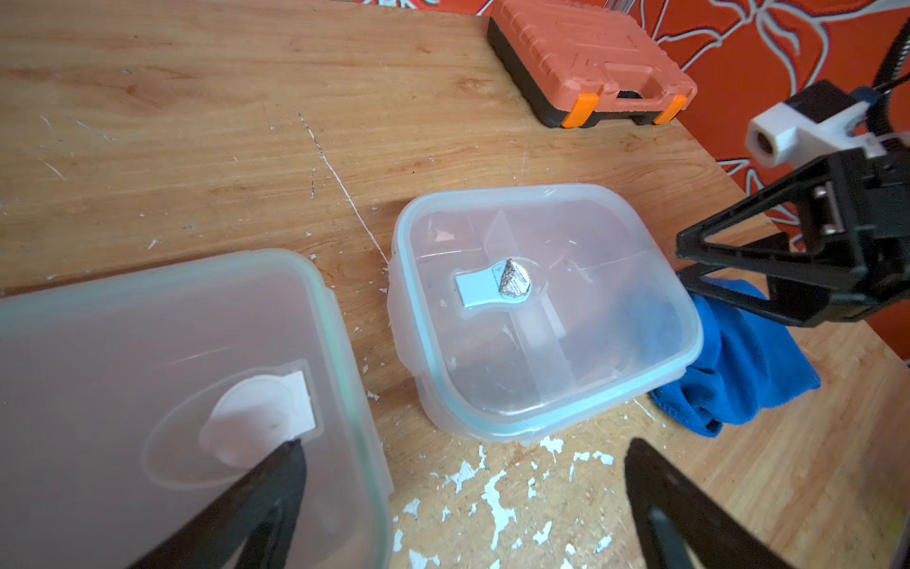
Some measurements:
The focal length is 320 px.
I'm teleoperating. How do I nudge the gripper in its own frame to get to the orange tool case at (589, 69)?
15.4 centimeters right, 12.1 centimeters up, 38.0 centimeters forward
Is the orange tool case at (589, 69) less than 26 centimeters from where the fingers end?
Nope
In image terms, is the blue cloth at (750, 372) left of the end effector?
Nope
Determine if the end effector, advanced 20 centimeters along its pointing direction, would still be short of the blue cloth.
Nope
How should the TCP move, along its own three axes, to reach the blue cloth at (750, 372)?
22.9 centimeters right, 8.9 centimeters down, 12.9 centimeters forward
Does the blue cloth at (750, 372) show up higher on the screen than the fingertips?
Yep
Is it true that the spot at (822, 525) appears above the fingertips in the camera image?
Nope
